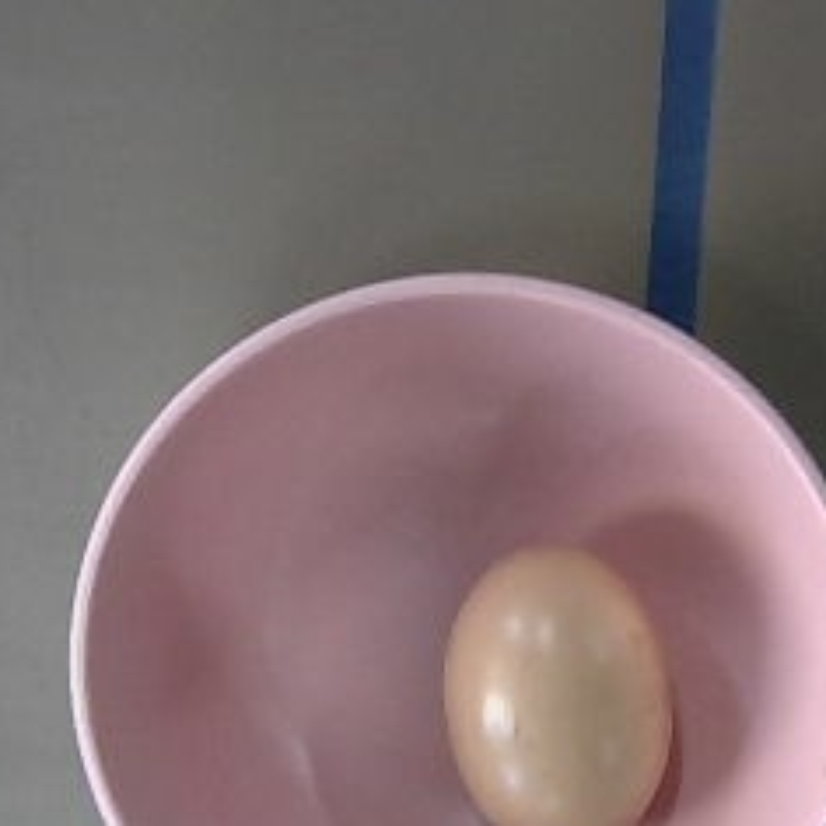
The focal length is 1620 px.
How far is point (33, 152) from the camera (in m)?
0.310
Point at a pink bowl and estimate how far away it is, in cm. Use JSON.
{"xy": [299, 526], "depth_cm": 31.0}
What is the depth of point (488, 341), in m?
0.276
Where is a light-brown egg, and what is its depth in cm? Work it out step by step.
Location: (554, 677)
Edges: (446, 701), (670, 701)
Size in the image = 670 - 446 = 224 px
Physical size: about 4.1 cm
Distance = focal length * physical size / size in the image = 1620 * 4.1 / 224 = 29.7 cm
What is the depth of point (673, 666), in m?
0.315
